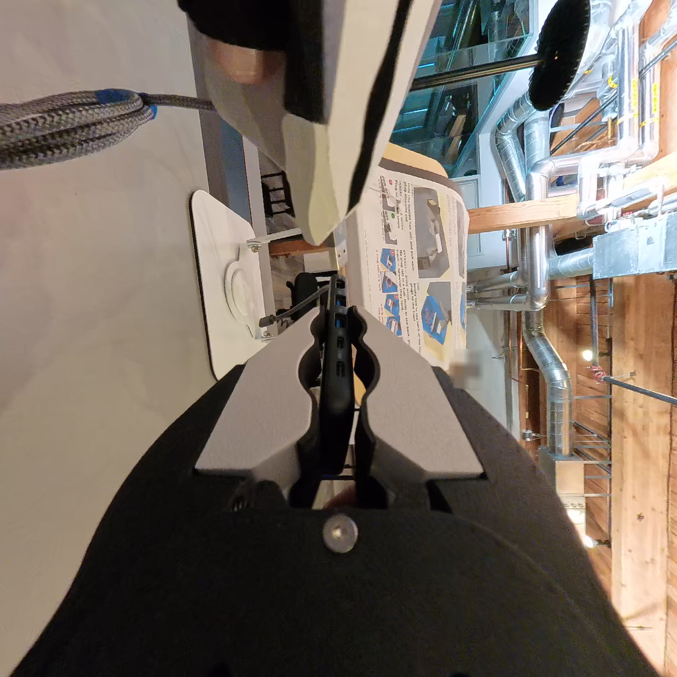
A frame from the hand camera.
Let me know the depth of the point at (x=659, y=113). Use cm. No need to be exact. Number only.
229
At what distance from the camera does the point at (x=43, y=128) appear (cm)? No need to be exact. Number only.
7
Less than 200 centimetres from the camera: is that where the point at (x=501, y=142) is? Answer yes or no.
no
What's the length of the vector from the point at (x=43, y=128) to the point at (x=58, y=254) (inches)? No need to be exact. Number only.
5
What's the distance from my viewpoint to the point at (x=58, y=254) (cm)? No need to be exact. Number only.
17
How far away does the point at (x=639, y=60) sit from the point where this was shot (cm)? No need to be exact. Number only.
207
